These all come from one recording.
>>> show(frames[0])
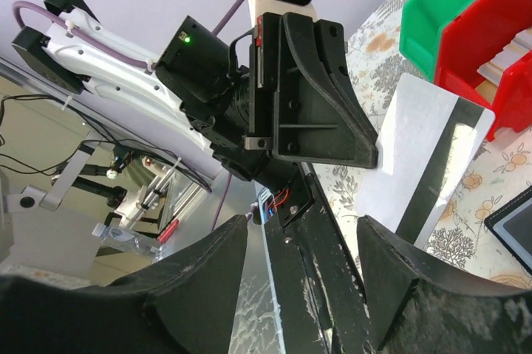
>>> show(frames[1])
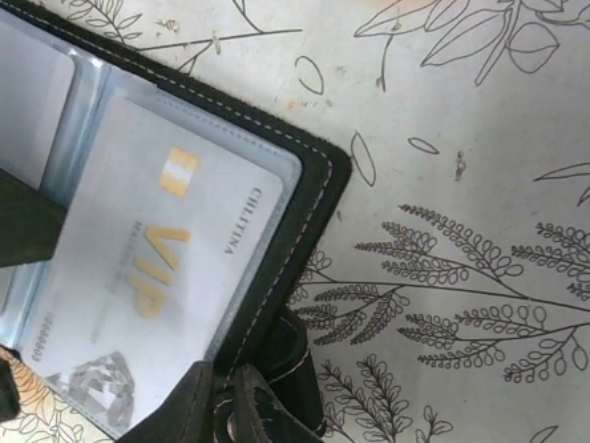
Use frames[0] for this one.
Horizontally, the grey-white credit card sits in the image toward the right.
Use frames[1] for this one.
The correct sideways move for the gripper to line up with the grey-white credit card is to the left.
